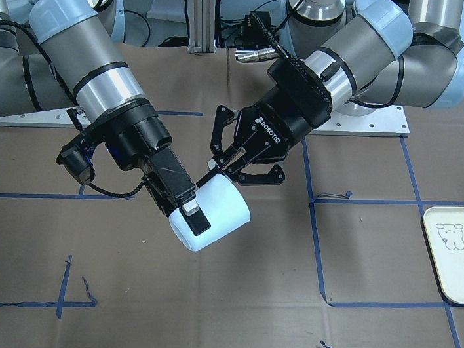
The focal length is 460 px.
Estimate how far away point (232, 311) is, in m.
0.851
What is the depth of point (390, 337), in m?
0.839
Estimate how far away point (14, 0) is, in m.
0.892
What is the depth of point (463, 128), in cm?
110.3
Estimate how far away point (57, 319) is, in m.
0.828
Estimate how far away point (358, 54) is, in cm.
56.0
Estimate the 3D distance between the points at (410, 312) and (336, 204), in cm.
26.7
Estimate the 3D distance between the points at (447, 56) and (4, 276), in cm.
84.0
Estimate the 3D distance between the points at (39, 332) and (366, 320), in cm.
59.9
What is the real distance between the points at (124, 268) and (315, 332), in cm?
38.2
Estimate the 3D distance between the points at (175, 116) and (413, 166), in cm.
56.6
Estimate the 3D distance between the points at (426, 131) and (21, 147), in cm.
94.4
